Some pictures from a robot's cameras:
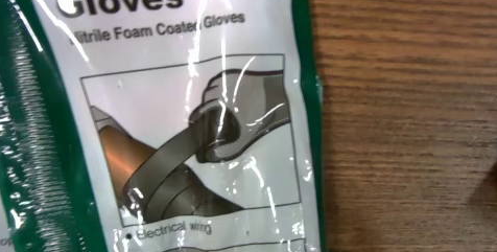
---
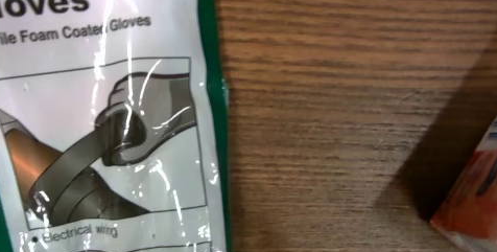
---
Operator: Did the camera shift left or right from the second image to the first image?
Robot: Left.
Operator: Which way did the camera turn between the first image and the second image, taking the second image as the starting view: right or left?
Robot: Left.
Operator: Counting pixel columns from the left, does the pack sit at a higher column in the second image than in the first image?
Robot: No.
